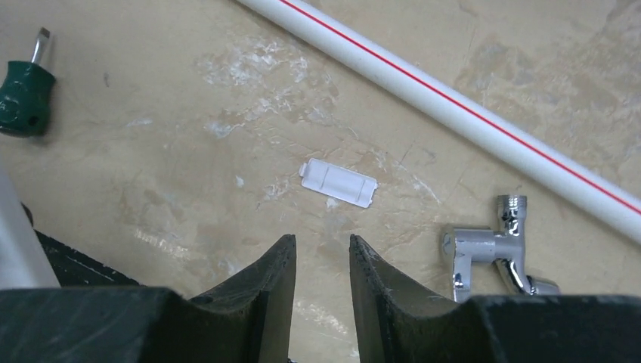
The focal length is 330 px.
* **the small white cover at (343, 184) max extent:** 61 mm
* **the silver tap fitting at (472, 245) z-depth:** 222 mm
* **the small white cover at (343, 184) est. width:** 24 mm
* **the small white cover at (343, 184) observed depth:** 258 mm
